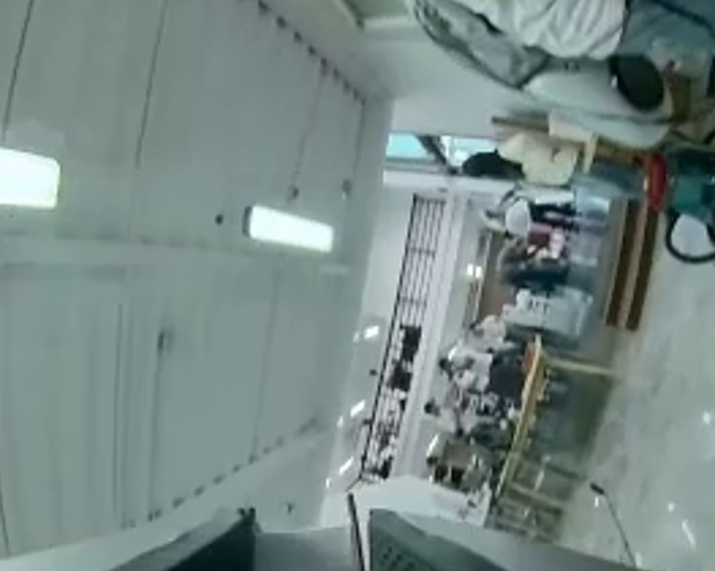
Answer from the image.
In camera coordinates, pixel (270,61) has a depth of 2732 millimeters.
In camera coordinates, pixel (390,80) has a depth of 3791 millimeters.
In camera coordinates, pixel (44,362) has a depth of 1577 millimeters.
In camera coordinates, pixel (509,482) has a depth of 3315 millimeters.
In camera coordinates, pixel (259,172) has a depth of 2846 millimeters.
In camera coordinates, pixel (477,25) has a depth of 825 millimeters.
